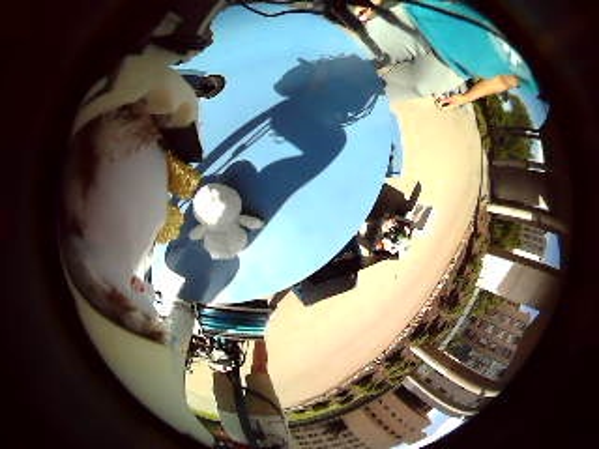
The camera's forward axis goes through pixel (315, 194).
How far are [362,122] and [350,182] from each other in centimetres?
18.2

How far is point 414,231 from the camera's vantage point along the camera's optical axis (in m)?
1.29

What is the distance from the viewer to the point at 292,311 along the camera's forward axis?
129.4 centimetres

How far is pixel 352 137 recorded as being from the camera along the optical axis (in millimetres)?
350

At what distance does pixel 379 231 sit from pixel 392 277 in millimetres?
1316

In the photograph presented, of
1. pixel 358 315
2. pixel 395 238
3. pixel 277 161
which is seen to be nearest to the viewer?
pixel 277 161

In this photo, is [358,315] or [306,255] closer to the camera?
[306,255]

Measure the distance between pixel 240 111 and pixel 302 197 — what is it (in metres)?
0.24

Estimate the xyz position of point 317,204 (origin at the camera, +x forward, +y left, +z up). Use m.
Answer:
(0.341, -0.010, 0.005)

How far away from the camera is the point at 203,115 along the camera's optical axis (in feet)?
0.71

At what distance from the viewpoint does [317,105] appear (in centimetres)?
30.4

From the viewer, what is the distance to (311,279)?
0.50m

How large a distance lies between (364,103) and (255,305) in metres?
0.71

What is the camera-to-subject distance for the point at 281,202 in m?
0.31

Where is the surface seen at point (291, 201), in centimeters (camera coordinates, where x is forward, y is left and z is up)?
(31.8, 5.0, 1.4)

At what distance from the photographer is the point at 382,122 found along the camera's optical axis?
0.38 m

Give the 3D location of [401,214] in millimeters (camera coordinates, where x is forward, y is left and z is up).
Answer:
(1499, -1043, -82)

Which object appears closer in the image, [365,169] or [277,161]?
[277,161]

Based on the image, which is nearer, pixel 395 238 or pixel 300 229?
pixel 300 229

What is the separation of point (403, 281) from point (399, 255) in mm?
1242

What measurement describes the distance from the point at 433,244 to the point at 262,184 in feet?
10.27

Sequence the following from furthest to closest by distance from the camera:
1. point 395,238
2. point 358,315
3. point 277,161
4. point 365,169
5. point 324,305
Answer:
point 358,315 → point 324,305 → point 395,238 → point 365,169 → point 277,161

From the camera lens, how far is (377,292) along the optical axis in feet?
5.63
